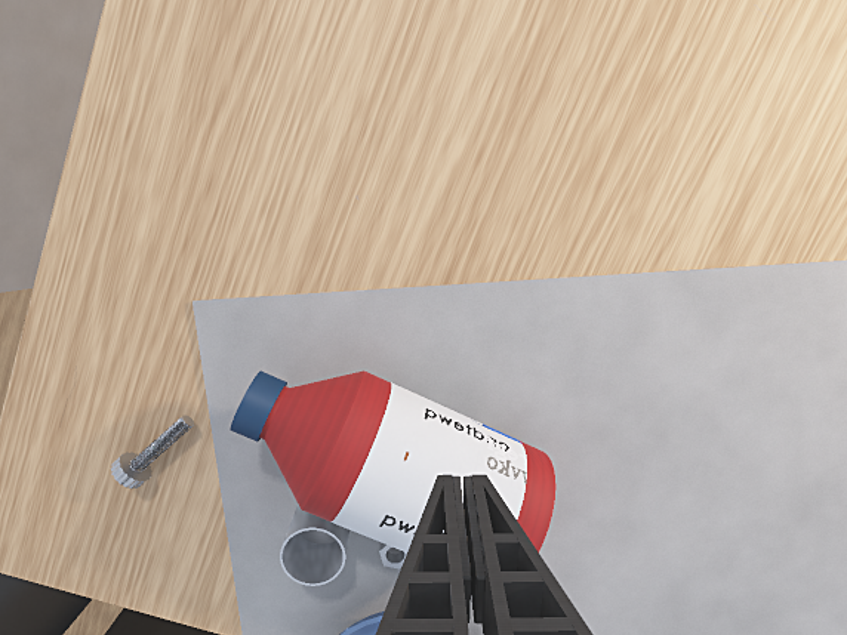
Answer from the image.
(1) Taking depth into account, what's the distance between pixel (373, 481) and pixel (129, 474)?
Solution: 14.0 cm
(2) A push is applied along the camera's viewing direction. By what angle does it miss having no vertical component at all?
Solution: 80 degrees
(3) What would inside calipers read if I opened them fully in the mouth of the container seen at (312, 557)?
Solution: 3.0 cm
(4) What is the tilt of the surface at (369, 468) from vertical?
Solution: 76 degrees
